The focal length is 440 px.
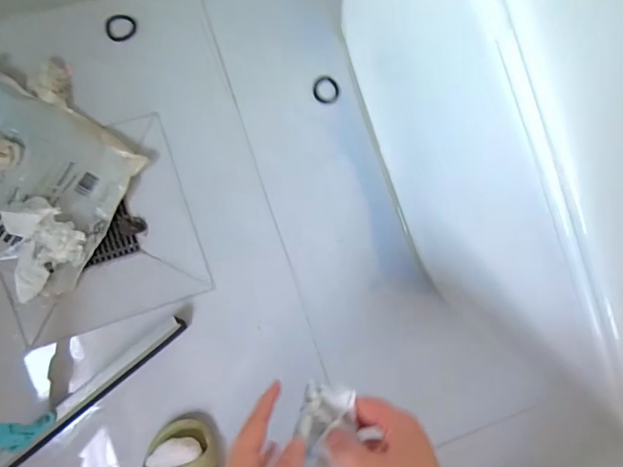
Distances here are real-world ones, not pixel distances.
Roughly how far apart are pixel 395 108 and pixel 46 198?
0.505 meters

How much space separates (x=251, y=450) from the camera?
1.076ft

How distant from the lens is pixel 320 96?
659 millimetres

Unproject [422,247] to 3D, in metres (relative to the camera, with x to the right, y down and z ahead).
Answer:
(0.171, 0.022, 0.674)

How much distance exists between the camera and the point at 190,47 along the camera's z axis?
25.16 inches

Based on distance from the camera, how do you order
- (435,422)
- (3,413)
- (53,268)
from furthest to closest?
(3,413)
(435,422)
(53,268)

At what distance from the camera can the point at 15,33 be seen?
60.5 cm

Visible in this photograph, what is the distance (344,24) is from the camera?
64.3 cm

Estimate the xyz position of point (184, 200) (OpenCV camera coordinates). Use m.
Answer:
(-0.184, -0.047, 0.640)

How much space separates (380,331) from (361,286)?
0.252 ft

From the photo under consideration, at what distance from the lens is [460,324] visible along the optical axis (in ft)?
2.186

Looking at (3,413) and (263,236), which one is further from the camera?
(3,413)

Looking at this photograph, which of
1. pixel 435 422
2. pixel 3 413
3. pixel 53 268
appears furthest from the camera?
pixel 3 413

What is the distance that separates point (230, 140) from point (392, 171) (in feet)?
0.812

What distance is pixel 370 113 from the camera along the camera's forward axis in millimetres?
662

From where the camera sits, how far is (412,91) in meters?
0.633

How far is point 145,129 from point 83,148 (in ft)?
0.281

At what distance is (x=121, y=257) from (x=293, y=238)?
24.7 cm

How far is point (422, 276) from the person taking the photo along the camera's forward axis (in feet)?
2.228

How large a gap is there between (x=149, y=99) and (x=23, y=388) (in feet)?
2.910

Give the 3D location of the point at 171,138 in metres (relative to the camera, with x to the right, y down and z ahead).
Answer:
(-0.201, -0.136, 0.637)

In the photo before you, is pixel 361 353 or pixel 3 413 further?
pixel 3 413
